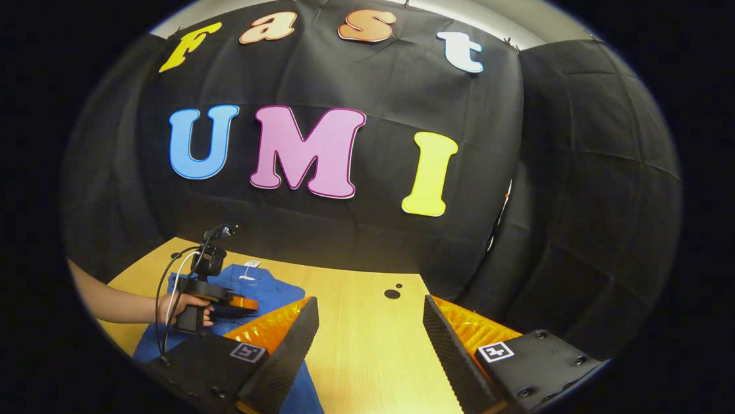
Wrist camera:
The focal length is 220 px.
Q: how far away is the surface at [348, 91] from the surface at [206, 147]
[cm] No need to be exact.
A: roughly 55cm
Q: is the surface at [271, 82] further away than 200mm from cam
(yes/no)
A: yes
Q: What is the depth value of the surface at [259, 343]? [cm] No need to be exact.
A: Maybe 7cm.
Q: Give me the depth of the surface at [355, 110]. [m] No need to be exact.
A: Somewhere near 0.59m.
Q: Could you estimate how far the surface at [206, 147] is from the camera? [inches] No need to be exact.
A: The depth is 22in.
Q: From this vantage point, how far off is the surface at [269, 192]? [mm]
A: The surface at [269, 192] sits about 651mm away.
